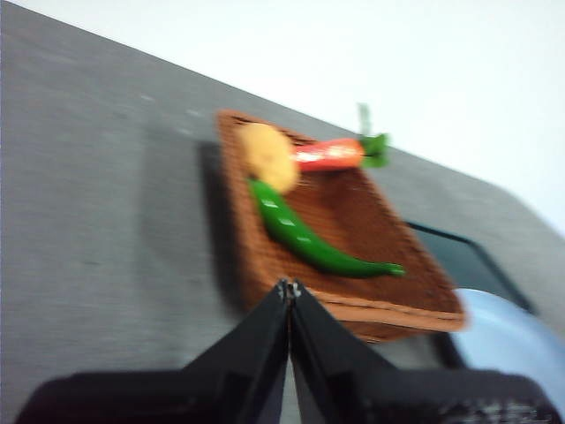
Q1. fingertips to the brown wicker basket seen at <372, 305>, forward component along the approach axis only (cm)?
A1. About 10.3cm, forward only.

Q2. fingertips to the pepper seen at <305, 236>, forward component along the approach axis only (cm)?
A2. About 20.8cm, forward only.

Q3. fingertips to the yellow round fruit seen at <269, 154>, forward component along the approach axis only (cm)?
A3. About 26.4cm, forward only.

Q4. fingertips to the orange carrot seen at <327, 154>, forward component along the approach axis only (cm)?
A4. About 34.2cm, forward only.

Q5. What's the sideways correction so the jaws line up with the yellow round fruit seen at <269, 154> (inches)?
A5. About 0.7in to the left, I think.

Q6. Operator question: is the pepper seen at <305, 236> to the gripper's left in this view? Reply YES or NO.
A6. NO

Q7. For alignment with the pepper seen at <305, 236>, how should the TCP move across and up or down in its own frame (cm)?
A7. Shift 1.4cm to the right and 7.1cm down.

